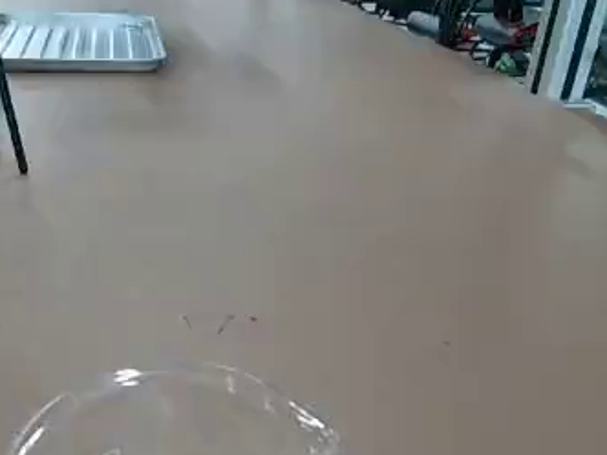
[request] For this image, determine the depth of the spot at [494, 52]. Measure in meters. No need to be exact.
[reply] 0.88
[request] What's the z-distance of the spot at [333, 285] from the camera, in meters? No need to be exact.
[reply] 0.34
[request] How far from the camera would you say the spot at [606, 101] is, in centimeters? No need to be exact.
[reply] 74
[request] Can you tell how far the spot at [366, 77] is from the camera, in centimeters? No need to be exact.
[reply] 74
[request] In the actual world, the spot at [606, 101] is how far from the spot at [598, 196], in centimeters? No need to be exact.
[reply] 29
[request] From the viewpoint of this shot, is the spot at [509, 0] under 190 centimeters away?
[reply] yes
